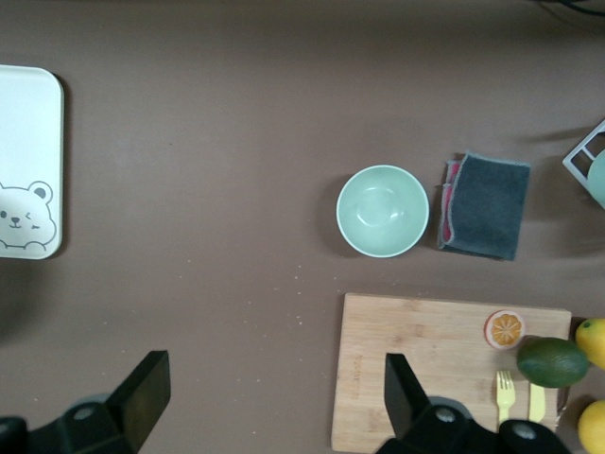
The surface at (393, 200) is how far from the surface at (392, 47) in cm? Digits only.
21.4
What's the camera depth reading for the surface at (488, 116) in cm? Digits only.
51.7
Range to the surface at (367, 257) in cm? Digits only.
53.3
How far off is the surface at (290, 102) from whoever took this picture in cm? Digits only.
51.6
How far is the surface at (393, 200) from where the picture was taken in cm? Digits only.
50.6
